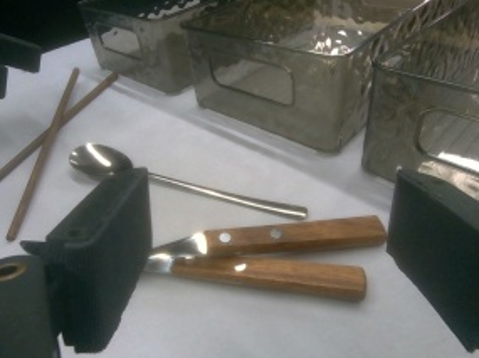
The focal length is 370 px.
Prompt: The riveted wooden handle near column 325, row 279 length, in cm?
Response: 10 centimetres

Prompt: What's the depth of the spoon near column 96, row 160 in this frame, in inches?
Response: 11 inches

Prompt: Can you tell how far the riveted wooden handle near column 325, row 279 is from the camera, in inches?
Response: 7 inches

